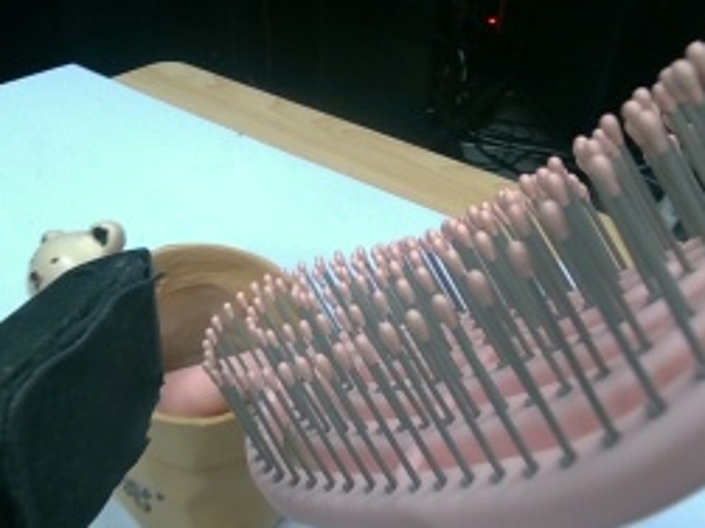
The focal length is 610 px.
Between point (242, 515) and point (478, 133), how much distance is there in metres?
1.76

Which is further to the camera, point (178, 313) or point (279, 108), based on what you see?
point (279, 108)

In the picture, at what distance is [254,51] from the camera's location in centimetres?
138.3

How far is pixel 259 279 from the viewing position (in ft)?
0.68

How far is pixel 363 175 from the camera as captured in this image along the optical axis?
0.43 metres

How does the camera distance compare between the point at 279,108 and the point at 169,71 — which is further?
the point at 169,71

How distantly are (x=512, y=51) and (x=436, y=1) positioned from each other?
0.52 m

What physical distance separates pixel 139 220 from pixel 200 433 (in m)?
0.22

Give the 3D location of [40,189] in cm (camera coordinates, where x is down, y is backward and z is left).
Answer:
(-4.5, -36.9, 18.7)

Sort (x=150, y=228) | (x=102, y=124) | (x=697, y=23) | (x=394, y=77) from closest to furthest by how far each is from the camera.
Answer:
(x=150, y=228) → (x=102, y=124) → (x=697, y=23) → (x=394, y=77)

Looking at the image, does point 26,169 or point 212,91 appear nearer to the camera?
point 26,169

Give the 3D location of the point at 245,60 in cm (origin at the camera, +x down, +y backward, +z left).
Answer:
(-46.3, -137.3, 24.1)

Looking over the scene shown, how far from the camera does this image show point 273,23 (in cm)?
139.6

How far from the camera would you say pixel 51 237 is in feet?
0.56

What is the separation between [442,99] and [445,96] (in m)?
0.02

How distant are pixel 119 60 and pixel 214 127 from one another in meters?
1.01

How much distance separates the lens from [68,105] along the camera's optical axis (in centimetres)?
45.8

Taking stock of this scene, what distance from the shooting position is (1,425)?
0.06 meters

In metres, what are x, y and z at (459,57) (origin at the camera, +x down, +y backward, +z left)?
(-0.578, -1.675, -0.299)

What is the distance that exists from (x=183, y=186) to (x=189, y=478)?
0.804 ft

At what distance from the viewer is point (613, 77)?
1.45 m

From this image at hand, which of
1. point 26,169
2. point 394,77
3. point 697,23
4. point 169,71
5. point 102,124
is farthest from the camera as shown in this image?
point 394,77

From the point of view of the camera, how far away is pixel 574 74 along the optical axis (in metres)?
1.58
